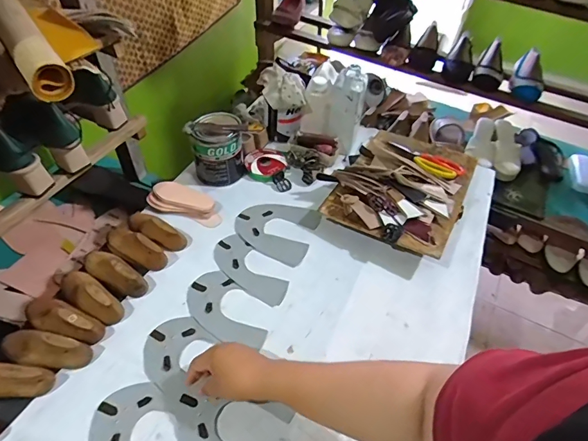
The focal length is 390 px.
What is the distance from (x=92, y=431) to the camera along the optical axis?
57.2cm

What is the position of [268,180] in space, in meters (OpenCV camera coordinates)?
(-0.059, -0.092, 0.922)

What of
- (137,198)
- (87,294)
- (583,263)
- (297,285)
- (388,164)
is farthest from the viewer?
(583,263)

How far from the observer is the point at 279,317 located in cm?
70.5

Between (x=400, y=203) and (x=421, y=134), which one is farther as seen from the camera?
(x=421, y=134)

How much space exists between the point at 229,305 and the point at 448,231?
453 millimetres

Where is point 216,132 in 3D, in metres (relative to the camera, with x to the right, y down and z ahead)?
(-0.163, -0.187, 0.839)

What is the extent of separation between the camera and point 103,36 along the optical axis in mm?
722

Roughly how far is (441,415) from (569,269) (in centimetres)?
114.8

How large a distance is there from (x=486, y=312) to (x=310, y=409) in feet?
4.620

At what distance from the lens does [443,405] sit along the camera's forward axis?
380mm

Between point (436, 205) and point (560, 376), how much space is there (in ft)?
1.747

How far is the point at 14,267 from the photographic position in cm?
90.5

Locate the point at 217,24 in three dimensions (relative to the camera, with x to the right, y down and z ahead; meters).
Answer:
(-0.317, -0.819, 1.658)

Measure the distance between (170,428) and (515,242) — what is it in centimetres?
117.2

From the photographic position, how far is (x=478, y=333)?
162.2 centimetres

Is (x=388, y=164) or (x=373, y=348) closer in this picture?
(x=373, y=348)

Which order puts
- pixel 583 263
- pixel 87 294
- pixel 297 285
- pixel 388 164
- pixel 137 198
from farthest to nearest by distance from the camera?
pixel 583 263, pixel 137 198, pixel 388 164, pixel 297 285, pixel 87 294

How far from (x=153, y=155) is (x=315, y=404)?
4.171ft

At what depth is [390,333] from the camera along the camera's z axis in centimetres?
70.2

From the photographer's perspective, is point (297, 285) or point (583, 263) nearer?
point (297, 285)

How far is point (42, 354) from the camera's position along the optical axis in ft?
2.002

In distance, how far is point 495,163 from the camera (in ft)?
3.996
